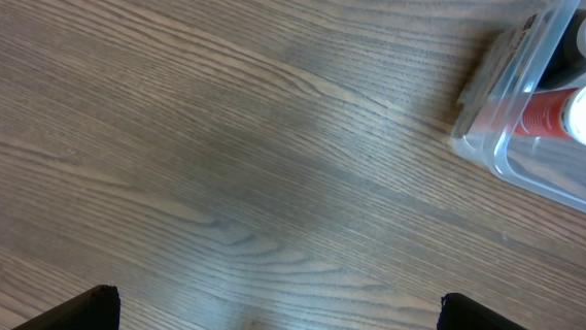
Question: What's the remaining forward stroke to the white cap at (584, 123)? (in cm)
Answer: 9 centimeters

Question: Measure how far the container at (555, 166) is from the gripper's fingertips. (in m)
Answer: 0.33 meters

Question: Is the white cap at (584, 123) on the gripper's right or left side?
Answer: right

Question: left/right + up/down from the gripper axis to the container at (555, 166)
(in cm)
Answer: right by 25 centimeters and down by 4 centimeters

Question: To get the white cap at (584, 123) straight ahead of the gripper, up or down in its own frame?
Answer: up

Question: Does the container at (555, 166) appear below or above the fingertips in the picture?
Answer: above

